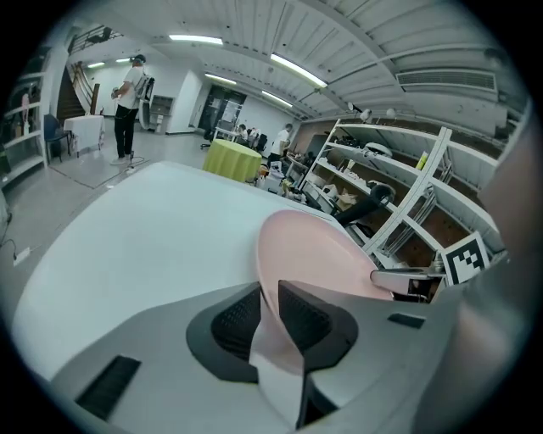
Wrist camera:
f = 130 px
<question>Pick the farther one: the point at (247, 166) or the point at (246, 117).</question>
<answer>point at (246, 117)</answer>
<question>For this image, determine the depth of the point at (170, 139). [m] Leave out the unit.</question>
<answer>3.04</answer>
<question>Between the point at (247, 166) and the point at (377, 147), how far is it (m)? Leave out the unit.</question>
<answer>1.68</answer>
<question>I'm wondering how far the point at (170, 139) is from the point at (246, 117). [m] Leave out the unit.</question>
<answer>3.31</answer>
<question>Work out how far the point at (355, 120) is from the camera's viewpoint. [m] Leave out the unit.</question>
<answer>2.43</answer>
<question>What distance separates the point at (215, 211) from the camera (m)? Leave out the unit.</question>
<answer>0.21</answer>
